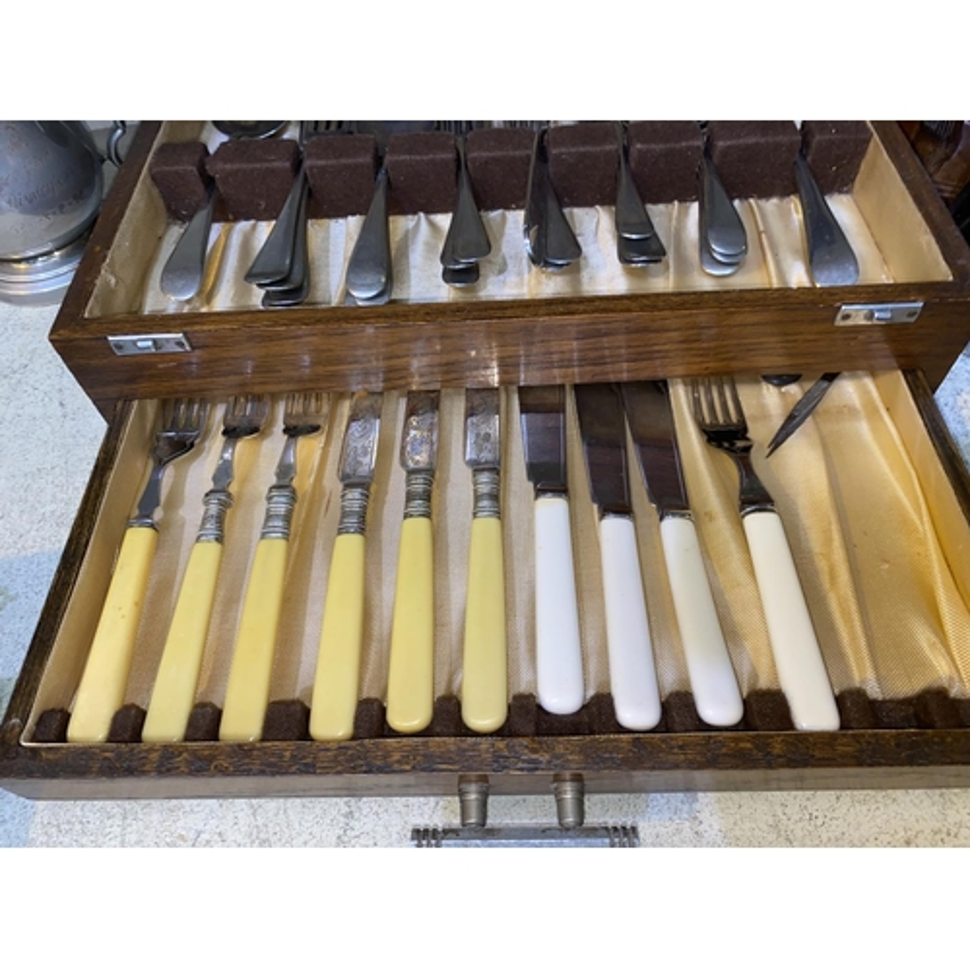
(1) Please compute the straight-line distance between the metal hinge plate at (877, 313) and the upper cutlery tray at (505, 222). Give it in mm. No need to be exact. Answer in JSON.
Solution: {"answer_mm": 226}
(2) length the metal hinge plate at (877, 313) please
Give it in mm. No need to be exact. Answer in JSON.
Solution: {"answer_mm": 40}
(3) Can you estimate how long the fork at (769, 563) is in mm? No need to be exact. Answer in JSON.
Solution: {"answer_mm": 166}
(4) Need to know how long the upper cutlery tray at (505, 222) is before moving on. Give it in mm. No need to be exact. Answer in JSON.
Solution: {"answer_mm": 444}
